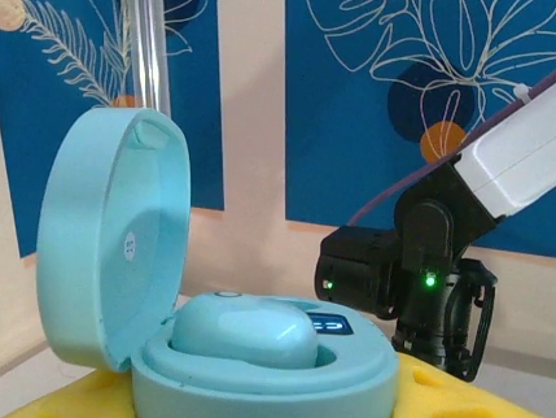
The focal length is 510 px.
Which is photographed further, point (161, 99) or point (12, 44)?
point (161, 99)

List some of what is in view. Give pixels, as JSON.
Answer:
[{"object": "round lid", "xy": [112, 240]}]

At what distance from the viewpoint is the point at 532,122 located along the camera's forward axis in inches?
13.14

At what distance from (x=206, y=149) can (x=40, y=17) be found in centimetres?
31.0

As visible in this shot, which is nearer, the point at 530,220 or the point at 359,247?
the point at 359,247

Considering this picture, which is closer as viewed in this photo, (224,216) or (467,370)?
(467,370)

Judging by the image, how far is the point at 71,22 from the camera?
0.685m

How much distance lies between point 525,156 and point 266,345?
0.312 metres

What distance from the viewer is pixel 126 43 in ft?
2.592

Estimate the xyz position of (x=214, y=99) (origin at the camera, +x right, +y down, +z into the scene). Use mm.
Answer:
(-101, -174, 803)

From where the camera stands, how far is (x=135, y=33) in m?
0.790

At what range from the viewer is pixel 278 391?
7.0 centimetres

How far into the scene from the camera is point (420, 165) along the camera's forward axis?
69.2cm

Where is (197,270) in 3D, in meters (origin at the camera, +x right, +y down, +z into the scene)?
(-0.144, 0.109, 0.906)

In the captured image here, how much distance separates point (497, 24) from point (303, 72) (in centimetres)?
25.5

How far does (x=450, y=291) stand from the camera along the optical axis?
394 millimetres

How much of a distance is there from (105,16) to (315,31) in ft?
1.029

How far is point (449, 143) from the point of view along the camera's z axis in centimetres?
66.9
